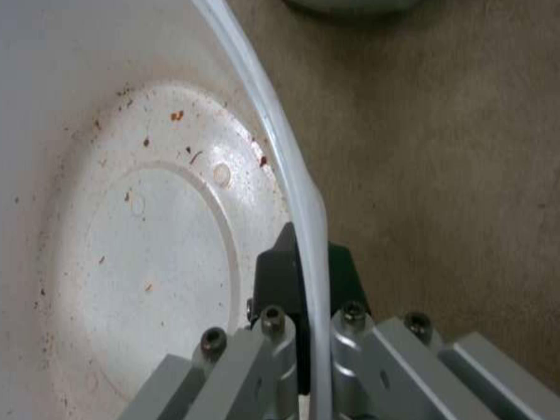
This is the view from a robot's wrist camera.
which one closer to camera, the surface at 234,261 or the surface at 533,154? -> Going with the surface at 234,261.
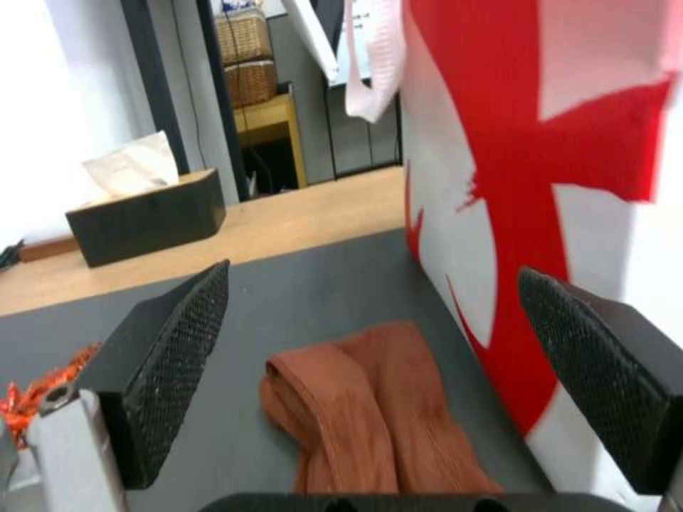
which one closer to camera, the surface at 356,468 or the surface at 613,69? -> Going with the surface at 613,69.
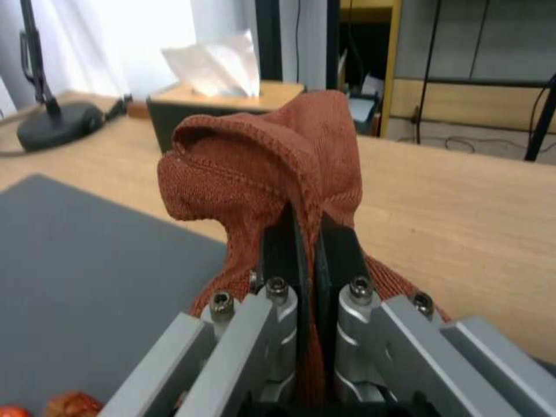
which one closer to camera, the surface at 402,54 or the surface at 15,41? -> Going with the surface at 15,41.
